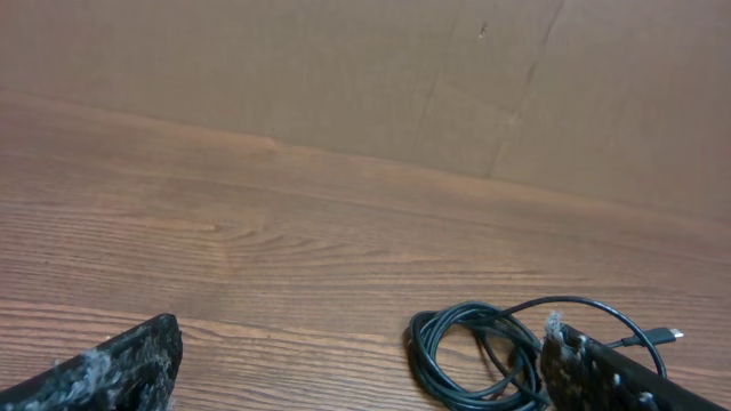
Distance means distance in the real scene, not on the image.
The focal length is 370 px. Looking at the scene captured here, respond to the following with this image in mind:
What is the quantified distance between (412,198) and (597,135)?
1.208ft

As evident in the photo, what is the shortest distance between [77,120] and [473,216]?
1.854 feet

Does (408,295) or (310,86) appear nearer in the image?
(408,295)

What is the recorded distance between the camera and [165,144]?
50.5 centimetres

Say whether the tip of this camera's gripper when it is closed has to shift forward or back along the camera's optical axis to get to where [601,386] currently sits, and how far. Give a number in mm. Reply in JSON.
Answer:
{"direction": "back", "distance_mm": 23}

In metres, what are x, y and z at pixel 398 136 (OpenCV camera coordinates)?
(0.051, -0.115, 0.609)

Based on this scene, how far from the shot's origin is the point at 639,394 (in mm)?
63

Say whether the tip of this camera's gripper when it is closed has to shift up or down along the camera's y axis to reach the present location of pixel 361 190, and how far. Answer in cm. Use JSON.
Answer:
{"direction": "up", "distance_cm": 5.6}

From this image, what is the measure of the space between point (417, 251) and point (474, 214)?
15.1 centimetres

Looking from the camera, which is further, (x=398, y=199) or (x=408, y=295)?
(x=398, y=199)

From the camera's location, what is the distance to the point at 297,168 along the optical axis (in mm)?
527

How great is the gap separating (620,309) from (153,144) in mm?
610

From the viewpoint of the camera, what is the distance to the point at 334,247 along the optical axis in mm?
394

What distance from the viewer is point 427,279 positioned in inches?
15.08

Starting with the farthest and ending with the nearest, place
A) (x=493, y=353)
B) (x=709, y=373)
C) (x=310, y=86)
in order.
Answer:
(x=310, y=86) → (x=709, y=373) → (x=493, y=353)

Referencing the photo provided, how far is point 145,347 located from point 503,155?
64.2 cm

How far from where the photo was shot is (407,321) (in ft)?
1.075

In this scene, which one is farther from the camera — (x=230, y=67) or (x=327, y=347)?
(x=230, y=67)

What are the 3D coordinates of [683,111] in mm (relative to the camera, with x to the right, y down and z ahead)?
(538, -162, 624)

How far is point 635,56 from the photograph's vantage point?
57.0cm

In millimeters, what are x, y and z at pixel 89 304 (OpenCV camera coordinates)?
(-206, 73, 273)

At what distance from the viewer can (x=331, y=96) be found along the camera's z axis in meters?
0.565

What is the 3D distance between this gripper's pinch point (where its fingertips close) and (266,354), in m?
0.203

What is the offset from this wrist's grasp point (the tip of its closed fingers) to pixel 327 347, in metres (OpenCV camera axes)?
(-0.030, 0.076, 0.191)

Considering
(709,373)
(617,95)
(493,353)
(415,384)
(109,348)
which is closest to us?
(109,348)

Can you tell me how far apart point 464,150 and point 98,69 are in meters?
0.566

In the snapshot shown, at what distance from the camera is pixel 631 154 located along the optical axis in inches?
26.06
